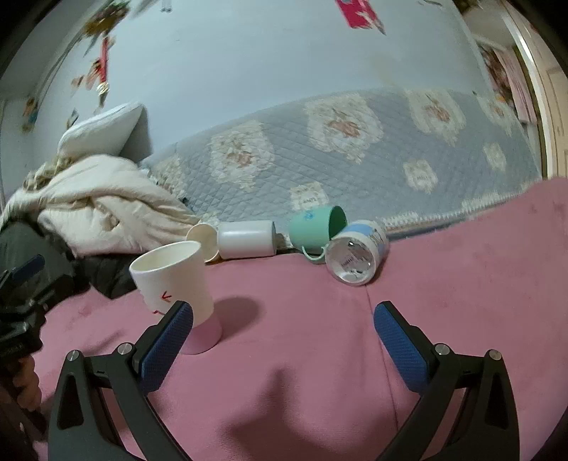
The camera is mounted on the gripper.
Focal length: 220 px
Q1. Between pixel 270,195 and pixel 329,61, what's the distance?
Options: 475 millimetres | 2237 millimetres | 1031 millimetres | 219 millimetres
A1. 475 millimetres

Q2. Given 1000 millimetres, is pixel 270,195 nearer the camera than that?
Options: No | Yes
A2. Yes

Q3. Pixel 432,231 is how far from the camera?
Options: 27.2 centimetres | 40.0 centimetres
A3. 40.0 centimetres

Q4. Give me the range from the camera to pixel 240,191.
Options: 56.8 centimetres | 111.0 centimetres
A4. 56.8 centimetres

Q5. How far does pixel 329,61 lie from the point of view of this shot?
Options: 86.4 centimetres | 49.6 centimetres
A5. 49.6 centimetres

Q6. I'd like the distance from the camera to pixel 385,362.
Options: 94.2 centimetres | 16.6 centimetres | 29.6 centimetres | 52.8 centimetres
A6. 16.6 centimetres

